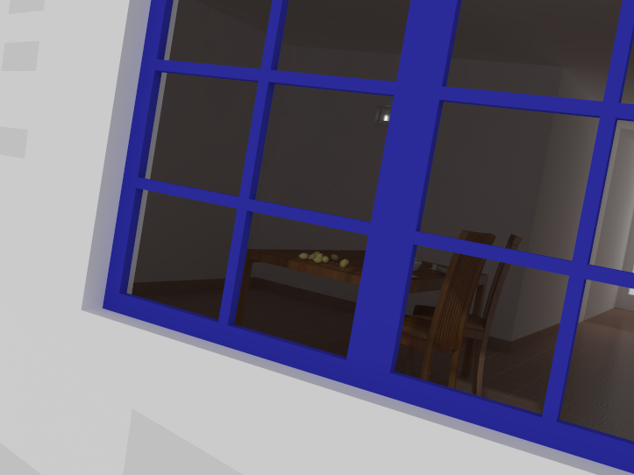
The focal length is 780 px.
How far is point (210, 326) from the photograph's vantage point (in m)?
2.07

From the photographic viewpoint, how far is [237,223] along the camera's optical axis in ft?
6.67

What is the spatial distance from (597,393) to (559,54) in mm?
2631

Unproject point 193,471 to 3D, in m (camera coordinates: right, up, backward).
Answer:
(-0.31, -0.60, -1.98)

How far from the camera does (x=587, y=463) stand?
1590 millimetres

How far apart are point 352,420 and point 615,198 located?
9.68m

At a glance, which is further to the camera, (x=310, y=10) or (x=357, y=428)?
(x=310, y=10)

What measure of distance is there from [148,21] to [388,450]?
1.34m

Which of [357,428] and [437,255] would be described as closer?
[357,428]

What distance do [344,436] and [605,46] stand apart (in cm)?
472

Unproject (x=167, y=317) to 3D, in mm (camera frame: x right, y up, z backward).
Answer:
(-413, -221, -2137)

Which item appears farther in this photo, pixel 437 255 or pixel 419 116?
pixel 437 255

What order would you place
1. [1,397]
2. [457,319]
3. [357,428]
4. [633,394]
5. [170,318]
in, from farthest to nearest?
[633,394] > [457,319] > [1,397] > [170,318] > [357,428]

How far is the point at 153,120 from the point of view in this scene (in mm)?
2210

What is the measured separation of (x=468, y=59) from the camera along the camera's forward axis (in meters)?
7.01

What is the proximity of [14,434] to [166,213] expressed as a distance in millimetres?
4417

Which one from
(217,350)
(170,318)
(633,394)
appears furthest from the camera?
(633,394)

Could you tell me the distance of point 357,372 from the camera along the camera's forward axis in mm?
1862

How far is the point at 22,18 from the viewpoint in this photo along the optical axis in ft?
7.60

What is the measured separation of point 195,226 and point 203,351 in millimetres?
5126

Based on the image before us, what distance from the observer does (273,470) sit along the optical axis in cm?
187

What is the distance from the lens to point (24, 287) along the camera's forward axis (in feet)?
7.51

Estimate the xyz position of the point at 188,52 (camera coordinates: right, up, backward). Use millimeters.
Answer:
(-1076, 1558, -6491)
